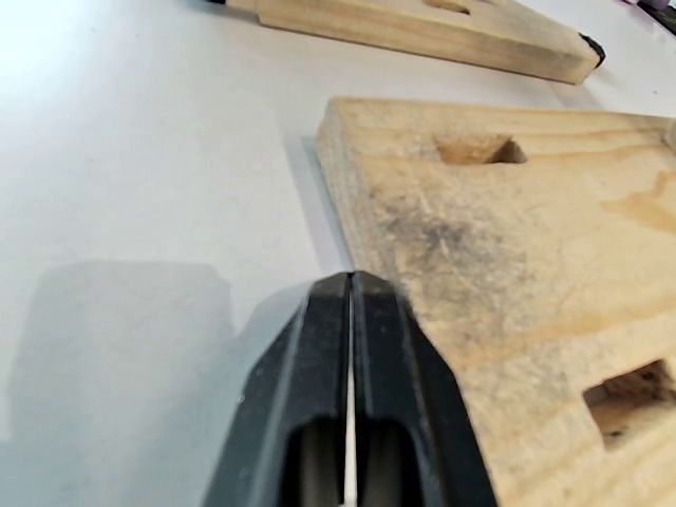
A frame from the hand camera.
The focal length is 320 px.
Question: the depth at the spot at pixel x=394, y=204?
Answer: Approximately 9.7 centimetres

Question: the depth at the spot at pixel x=614, y=194?
Answer: Approximately 12.9 centimetres

Question: Which has more distance from the camera: the spot at pixel x=436, y=56 or the spot at pixel x=211, y=395?
Answer: The spot at pixel x=436, y=56

Question: What's the depth to the spot at pixel x=547, y=353?
Answer: Approximately 8.5 centimetres

Question: Camera distance of the spot at pixel x=91, y=222?
Answer: Approximately 9.6 centimetres

Question: Give the depth of the spot at pixel x=462, y=237 relative to the camera.
Answer: Approximately 9.6 centimetres

